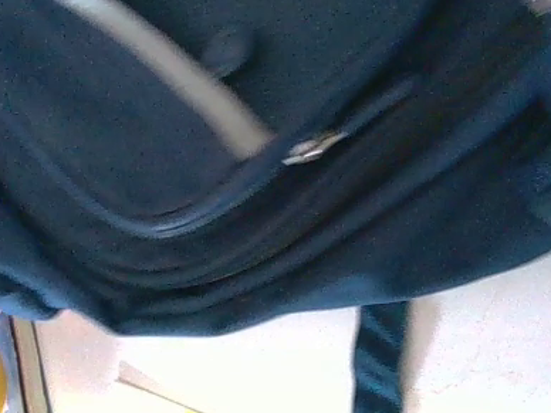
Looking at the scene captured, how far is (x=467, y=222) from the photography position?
18.1 cm

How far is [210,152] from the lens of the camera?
17.8 cm

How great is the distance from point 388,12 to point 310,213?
70mm

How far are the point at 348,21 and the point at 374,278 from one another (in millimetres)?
86

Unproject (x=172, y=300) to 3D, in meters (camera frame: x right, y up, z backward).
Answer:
(-0.039, -0.035, -0.215)

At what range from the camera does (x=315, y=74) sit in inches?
6.79

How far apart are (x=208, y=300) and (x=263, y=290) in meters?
0.021

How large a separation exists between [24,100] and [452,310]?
18.3 centimetres

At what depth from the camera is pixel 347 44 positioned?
0.556ft

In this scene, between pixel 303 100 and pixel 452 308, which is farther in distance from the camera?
pixel 452 308

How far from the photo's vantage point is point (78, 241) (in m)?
0.215

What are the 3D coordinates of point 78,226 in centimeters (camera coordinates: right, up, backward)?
(-7.5, -0.7, -21.3)

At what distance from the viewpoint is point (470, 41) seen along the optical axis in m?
0.160

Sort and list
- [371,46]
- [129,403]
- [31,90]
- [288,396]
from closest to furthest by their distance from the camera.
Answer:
[371,46], [31,90], [288,396], [129,403]

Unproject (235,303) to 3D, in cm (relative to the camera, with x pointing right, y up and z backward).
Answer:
(-1.5, -3.6, -21.1)

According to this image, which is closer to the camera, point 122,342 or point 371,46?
point 371,46

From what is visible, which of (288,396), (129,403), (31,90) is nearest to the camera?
(31,90)

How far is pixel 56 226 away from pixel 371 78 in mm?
134

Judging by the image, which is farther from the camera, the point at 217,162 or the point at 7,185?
the point at 7,185

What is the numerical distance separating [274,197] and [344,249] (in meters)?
0.030

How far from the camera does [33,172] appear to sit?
218 millimetres

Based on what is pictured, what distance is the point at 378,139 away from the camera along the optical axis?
176 millimetres

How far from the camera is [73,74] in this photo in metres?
0.196
